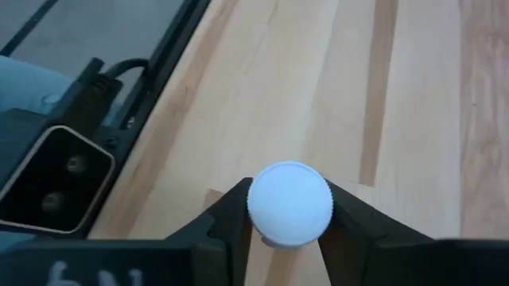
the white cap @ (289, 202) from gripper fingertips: 0.031 meters
